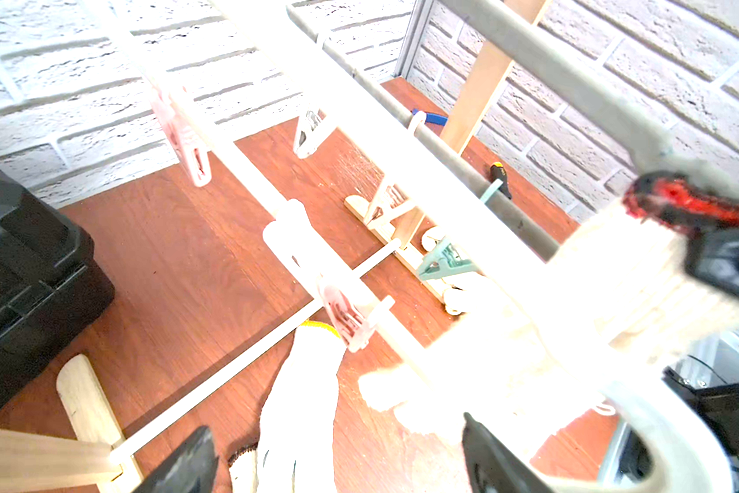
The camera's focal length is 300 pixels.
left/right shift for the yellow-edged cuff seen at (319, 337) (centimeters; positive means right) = -2.9
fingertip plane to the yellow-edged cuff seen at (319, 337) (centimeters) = 23.2
